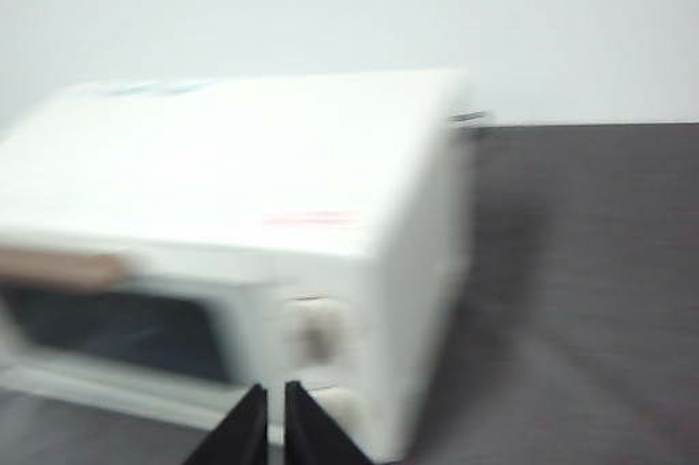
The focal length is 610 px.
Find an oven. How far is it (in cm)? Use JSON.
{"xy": [221, 243], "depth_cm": 32.6}
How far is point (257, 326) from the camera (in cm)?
35.6
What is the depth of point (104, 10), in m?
0.80
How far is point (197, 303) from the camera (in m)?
0.37
